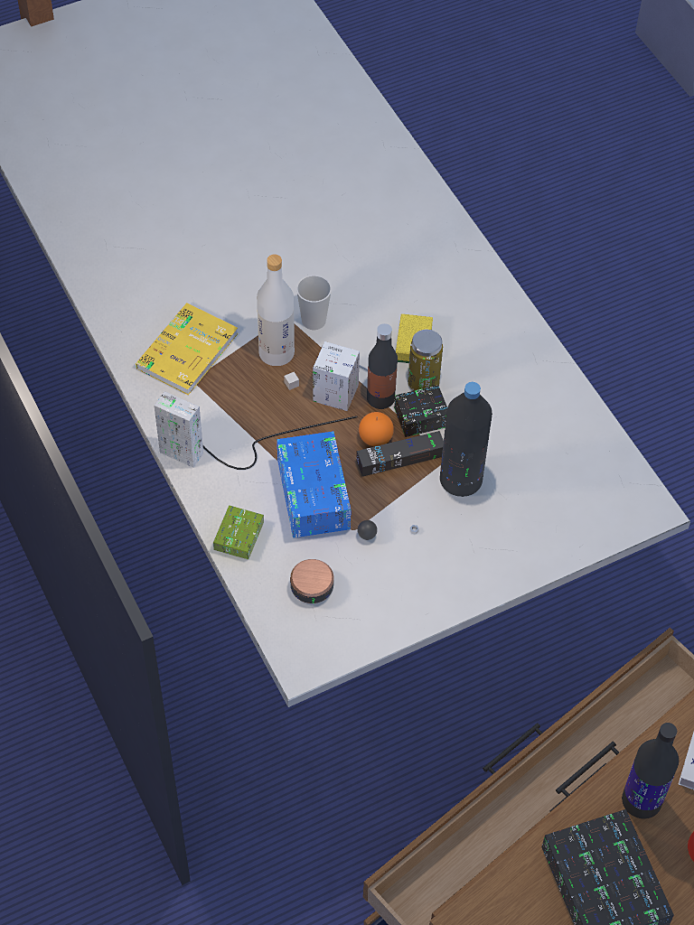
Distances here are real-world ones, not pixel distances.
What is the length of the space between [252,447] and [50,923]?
1.09m

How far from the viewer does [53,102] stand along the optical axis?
4218 millimetres

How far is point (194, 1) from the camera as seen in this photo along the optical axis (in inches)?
174.14

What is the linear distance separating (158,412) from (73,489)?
1.692 feet

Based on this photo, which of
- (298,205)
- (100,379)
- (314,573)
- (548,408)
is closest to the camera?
(314,573)

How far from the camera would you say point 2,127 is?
13.676 feet

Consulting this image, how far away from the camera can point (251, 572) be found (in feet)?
11.49

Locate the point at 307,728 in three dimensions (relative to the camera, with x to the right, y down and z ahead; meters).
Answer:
(-0.088, 0.598, 3.995)

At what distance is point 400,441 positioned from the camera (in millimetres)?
3641

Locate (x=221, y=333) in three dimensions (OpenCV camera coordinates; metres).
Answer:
(-0.268, -0.276, 3.810)

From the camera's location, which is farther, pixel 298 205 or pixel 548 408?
pixel 298 205

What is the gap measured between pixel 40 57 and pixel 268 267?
1.11 metres

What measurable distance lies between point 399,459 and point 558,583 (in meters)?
0.41

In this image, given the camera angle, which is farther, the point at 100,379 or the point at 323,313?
the point at 100,379

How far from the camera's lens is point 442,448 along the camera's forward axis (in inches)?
143.20

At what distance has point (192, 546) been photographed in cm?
425.9

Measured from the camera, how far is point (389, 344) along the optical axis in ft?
11.75

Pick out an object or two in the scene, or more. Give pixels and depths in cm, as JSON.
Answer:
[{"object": "ball", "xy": [367, 529], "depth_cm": 351.9}, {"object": "jar", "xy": [425, 359], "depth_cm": 364.8}]
